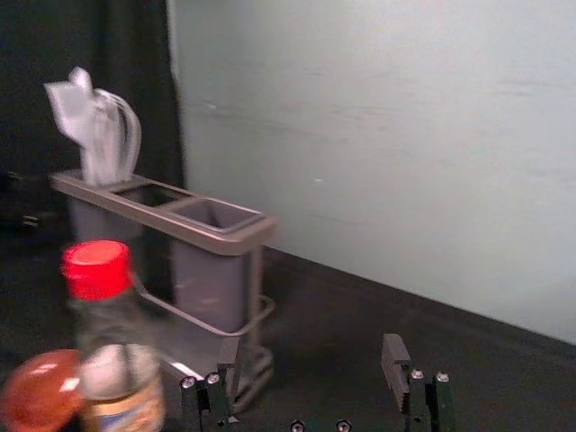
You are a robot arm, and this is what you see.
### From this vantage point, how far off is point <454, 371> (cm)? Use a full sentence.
The estimated depth of point <454, 371> from the camera is 36.6 cm.

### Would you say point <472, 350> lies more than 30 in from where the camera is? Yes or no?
no

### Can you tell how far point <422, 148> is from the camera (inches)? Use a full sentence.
Point <422, 148> is at a depth of 28.6 in.

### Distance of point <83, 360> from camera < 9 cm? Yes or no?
no

